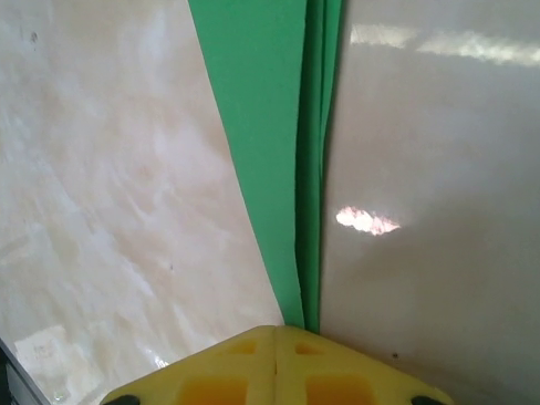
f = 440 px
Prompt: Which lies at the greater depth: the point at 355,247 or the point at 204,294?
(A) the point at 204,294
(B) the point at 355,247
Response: A

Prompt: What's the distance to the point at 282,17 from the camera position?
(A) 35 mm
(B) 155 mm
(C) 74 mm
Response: C

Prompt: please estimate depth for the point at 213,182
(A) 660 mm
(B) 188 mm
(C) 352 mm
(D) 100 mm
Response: D

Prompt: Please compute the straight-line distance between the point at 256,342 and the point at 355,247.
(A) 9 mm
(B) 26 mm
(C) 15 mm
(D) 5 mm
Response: B

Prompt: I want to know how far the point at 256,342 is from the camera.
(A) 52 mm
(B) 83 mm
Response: B

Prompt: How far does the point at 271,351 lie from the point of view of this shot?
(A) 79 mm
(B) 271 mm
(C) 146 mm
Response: A

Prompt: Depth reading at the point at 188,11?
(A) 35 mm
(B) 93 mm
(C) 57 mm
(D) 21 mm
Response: B

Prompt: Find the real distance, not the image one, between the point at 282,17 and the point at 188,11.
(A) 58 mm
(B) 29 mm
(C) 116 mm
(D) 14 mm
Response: B

